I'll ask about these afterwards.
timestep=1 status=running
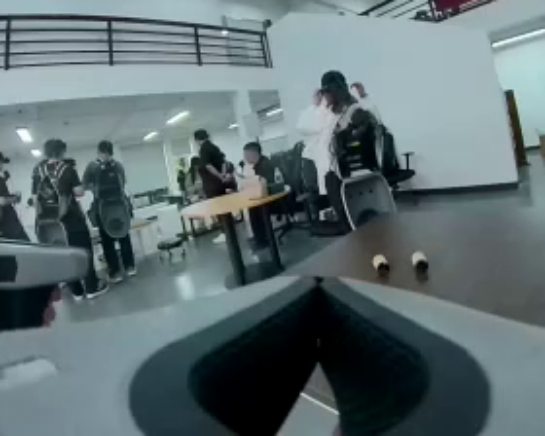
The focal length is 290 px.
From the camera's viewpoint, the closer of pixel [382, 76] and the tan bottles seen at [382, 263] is the tan bottles seen at [382, 263].
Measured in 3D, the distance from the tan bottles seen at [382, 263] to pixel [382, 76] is 3.8 m.
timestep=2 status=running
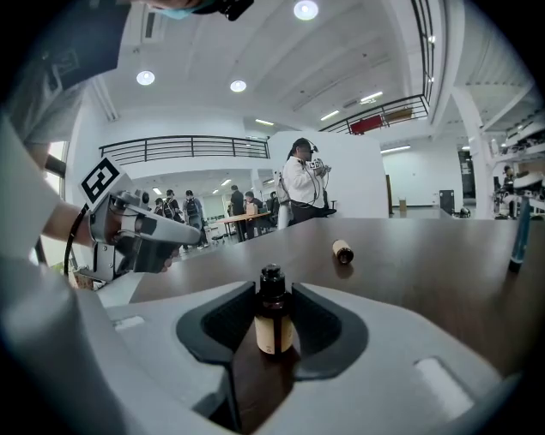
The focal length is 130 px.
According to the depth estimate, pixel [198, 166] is 3.6 m from the camera.
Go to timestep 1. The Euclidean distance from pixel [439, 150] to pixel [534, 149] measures 2.8 m.
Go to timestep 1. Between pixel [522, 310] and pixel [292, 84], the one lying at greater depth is pixel [292, 84].
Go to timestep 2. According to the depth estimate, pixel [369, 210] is 2.8 m from the camera.
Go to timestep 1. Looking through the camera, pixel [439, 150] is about 3.4 m away.
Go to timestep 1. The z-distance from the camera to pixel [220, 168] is 3.9 m.
